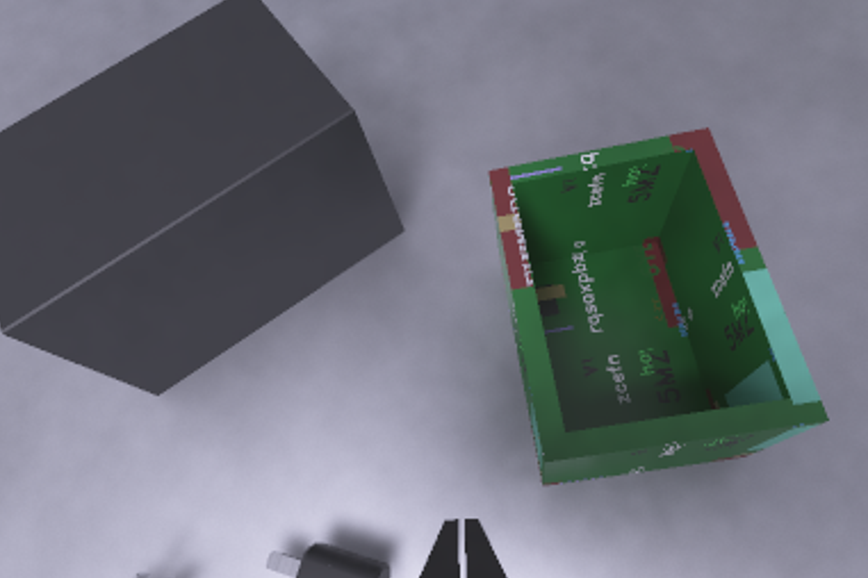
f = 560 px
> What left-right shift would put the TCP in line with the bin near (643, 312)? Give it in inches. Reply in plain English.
That's 3.2 inches to the right.
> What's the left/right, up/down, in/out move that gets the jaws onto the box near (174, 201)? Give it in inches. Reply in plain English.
Looks like 4.0 inches to the left, 1.8 inches up and 4.5 inches forward.
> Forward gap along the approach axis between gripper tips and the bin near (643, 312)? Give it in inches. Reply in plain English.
Around 5.8 inches to go.
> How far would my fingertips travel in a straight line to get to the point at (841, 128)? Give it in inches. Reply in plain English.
It's 11.0 inches.
